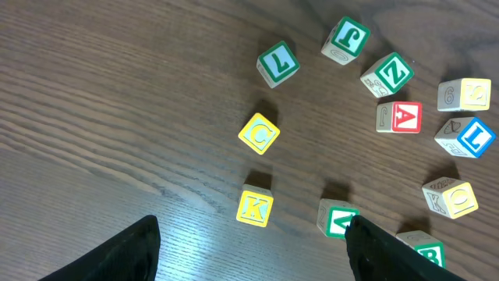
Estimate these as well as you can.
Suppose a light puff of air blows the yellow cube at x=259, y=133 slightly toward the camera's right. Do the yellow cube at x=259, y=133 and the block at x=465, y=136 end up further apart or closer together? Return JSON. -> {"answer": "closer together"}
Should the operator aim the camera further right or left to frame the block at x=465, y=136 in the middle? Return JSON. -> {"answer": "right"}
